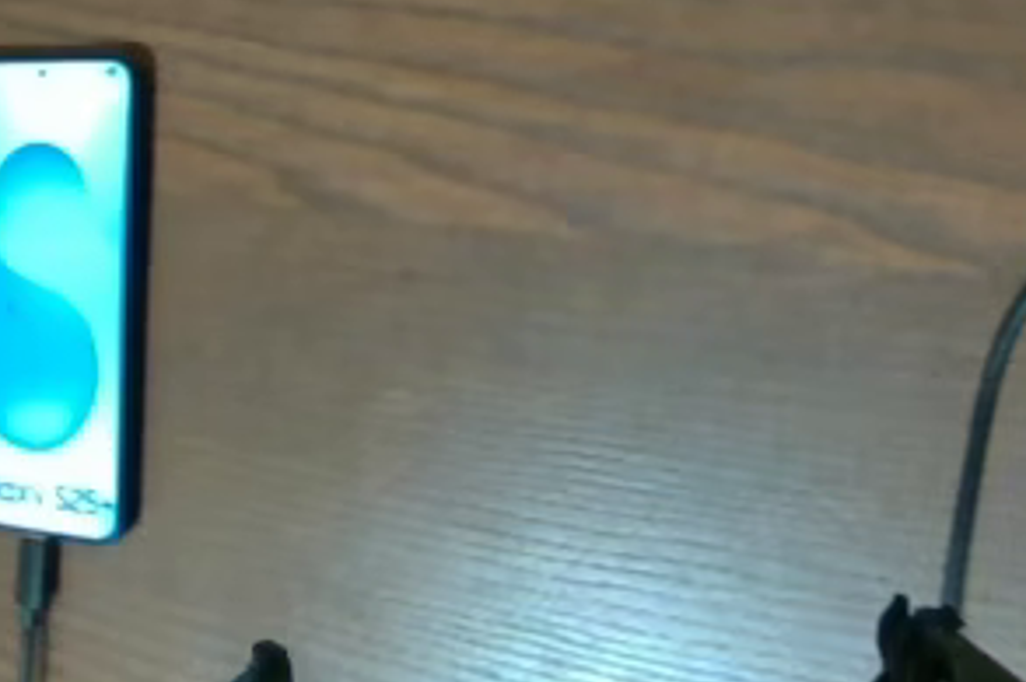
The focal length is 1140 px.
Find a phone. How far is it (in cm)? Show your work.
Position in the image: (57, 106)
Edge pixels: (44, 532), (54, 49)
Apparent size = sqrt((54 - 44)^2 + (532 - 49)^2) = 483 px
True size: about 16.0 cm
Distance = focal length * true size / apparent size = 1140 * 16.0 / 483 = 37.8 cm
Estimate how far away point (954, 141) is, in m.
0.295
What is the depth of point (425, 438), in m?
0.342
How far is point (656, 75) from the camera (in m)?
0.318
